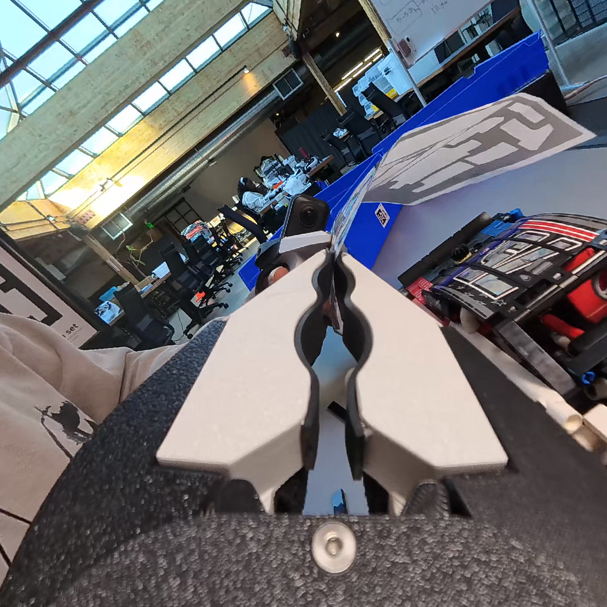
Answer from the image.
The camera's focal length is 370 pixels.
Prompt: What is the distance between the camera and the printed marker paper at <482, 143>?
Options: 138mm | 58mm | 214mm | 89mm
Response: 138mm

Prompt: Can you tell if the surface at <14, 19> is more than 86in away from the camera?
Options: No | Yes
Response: Yes

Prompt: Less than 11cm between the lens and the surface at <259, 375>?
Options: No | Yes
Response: Yes

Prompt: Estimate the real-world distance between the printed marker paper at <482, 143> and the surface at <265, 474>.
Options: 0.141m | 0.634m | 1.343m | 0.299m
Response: 0.141m

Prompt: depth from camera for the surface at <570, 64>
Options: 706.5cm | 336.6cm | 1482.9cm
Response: 336.6cm

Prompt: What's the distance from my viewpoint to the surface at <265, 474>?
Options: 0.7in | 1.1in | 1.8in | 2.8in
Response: 2.8in

